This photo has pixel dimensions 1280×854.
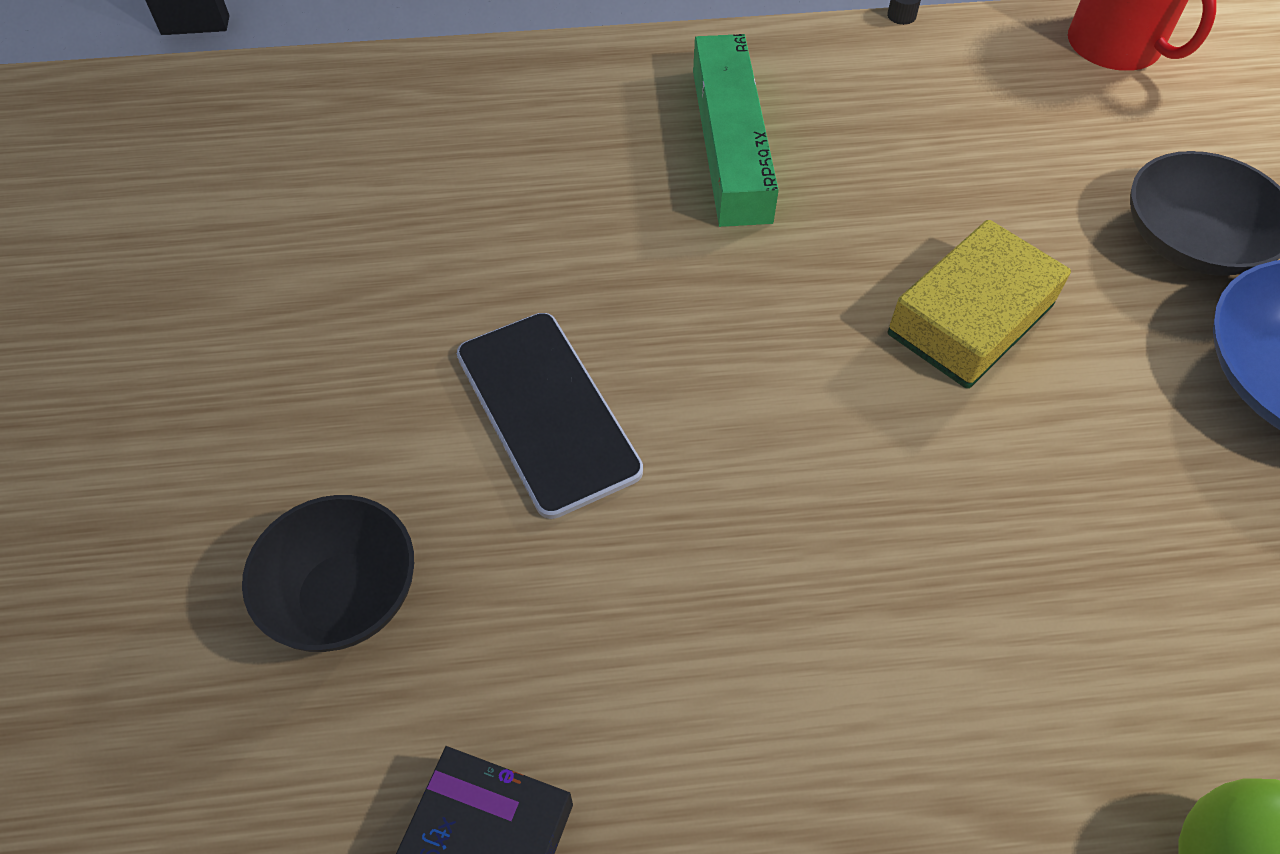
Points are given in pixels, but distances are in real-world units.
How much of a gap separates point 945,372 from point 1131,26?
0.391 m

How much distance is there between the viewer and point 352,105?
86.8 cm

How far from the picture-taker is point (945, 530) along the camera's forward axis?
2.121ft

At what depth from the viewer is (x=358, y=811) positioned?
21.76 inches

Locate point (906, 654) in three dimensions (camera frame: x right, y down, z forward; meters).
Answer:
(0.158, 0.135, 0.602)

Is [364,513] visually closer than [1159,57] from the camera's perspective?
Yes

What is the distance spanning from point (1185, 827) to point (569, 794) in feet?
1.028

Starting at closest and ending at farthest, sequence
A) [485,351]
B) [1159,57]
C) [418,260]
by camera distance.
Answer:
[485,351] → [418,260] → [1159,57]

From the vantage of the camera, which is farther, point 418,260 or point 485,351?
point 418,260

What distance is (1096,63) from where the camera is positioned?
2.946ft

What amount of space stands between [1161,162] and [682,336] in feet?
1.314

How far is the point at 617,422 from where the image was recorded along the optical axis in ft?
2.240

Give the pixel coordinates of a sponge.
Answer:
[977,302]

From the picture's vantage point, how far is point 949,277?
2.333ft

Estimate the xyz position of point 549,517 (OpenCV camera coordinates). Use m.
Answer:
(-0.058, 0.058, 0.648)

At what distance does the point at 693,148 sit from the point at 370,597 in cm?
45.1

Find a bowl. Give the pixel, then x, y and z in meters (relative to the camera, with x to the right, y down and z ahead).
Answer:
(1207,212), at (0.443, -0.167, 0.794)

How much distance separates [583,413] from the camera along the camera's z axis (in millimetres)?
685

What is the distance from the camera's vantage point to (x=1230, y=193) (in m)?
0.790
